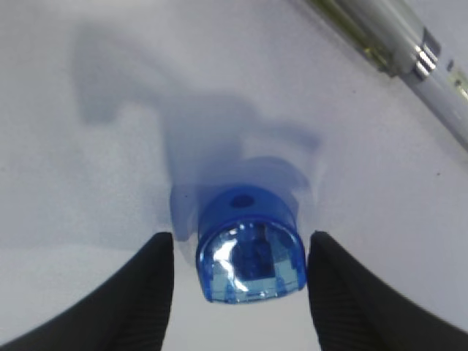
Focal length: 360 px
Input: I need the offset from my fingertips to the blue pencil sharpener near x=251, y=257 along my own left/right, up/down and forward/back axes.
Output: Right by 0.3cm, up by 0.4cm and back by 0.5cm
